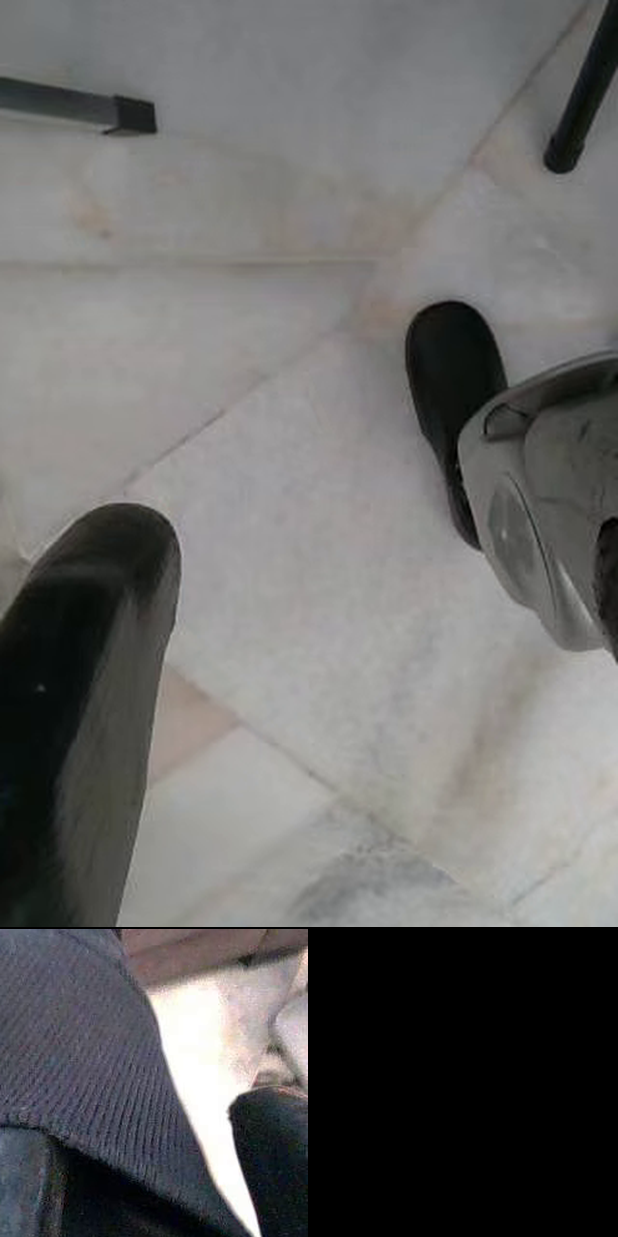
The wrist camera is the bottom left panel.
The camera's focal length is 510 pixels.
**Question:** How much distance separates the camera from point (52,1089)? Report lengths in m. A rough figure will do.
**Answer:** Roughly 0.09 m.

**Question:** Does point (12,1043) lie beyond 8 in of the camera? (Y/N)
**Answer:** N

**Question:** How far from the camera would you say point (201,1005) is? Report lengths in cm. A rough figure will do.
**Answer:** Its depth is about 96 cm.

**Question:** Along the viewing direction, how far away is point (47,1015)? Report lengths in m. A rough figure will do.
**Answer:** I'd say 0.10 m.

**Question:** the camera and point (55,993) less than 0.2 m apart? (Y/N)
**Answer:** Y

